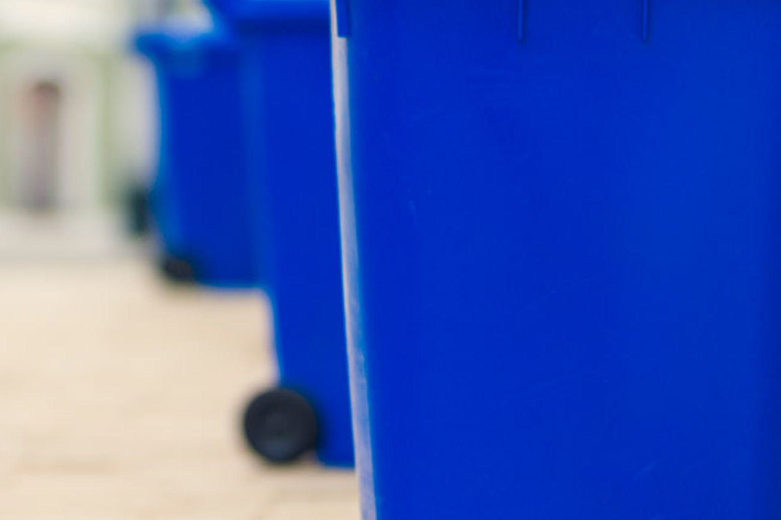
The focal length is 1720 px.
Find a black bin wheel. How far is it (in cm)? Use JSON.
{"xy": [280, 425], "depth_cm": 429.8}
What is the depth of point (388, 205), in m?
3.521
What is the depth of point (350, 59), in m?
3.542
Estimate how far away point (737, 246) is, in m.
3.497
